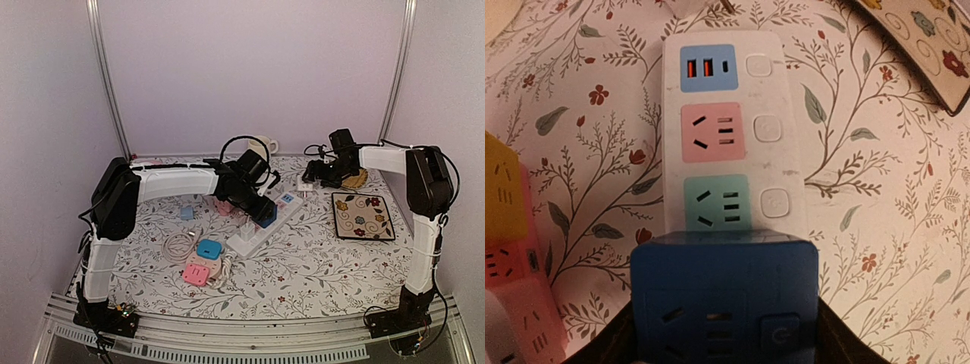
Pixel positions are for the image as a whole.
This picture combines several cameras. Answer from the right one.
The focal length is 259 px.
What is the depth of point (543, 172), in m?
0.161
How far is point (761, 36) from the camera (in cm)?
15.0
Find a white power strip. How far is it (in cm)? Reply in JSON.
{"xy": [788, 152], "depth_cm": 13.9}
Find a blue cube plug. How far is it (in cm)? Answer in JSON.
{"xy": [724, 299], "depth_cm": 7.0}
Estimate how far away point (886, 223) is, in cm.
16.8
